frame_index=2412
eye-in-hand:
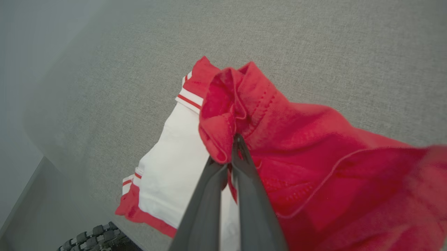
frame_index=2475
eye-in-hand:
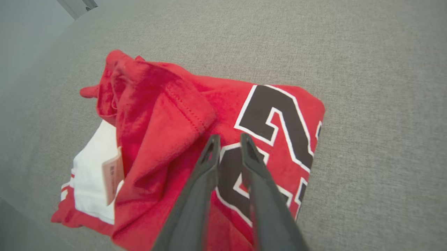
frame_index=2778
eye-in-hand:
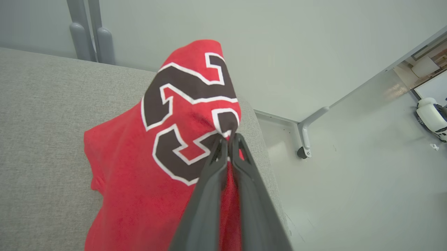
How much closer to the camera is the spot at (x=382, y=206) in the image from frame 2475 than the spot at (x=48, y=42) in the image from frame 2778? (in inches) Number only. 15.6
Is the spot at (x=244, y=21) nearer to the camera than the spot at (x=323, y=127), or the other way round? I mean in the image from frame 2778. spot at (x=244, y=21)
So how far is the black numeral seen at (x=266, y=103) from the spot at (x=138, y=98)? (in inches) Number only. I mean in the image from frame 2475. 3.3
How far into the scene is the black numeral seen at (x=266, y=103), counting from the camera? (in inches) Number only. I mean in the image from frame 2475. 4.7
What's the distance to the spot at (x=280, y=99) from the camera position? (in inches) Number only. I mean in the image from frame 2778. 33.4
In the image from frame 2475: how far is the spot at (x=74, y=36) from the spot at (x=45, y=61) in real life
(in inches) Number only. 3.1
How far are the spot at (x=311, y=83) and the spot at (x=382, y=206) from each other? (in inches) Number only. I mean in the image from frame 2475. 4.5
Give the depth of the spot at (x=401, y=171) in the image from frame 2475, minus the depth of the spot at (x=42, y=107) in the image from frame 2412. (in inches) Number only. -7.8
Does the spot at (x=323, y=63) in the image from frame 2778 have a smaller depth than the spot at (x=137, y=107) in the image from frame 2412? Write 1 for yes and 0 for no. 0
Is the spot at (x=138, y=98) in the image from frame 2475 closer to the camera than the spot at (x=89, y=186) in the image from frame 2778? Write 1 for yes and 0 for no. 1
